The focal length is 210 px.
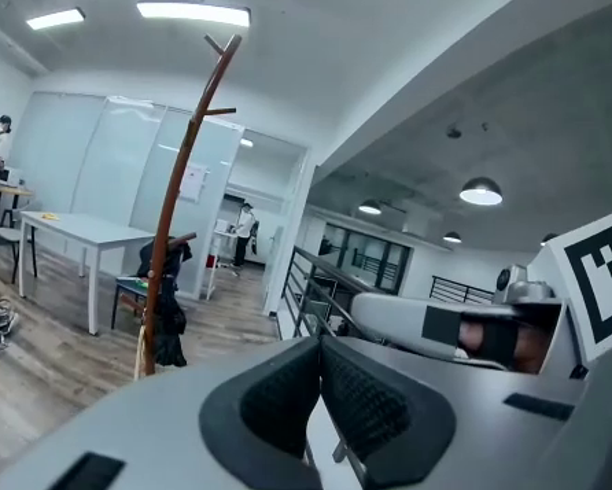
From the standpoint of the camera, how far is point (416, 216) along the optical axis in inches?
206.42

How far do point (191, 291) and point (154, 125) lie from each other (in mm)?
2398

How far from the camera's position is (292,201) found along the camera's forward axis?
9.465 ft

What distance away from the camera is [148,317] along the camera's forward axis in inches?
22.13

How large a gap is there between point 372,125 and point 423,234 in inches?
186.46

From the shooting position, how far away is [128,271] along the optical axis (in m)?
2.467

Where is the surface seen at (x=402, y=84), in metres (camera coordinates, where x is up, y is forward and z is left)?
(1.038, 1.052, -0.619)

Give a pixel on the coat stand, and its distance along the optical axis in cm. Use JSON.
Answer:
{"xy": [169, 203], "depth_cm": 54.1}

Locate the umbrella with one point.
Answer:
[166,330]

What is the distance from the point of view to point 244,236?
5.222m

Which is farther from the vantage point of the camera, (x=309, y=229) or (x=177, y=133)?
(x=309, y=229)

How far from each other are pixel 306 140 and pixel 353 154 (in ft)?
3.126

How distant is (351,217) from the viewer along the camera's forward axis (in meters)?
5.587

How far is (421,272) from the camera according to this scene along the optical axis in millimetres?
5818

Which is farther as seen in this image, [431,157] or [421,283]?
[421,283]

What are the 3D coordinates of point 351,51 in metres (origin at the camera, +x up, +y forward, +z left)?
(2.342, 1.906, -0.534)

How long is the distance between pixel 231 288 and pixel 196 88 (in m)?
3.246

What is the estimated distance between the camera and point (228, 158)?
2.626 m

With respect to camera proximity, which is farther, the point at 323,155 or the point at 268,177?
the point at 268,177
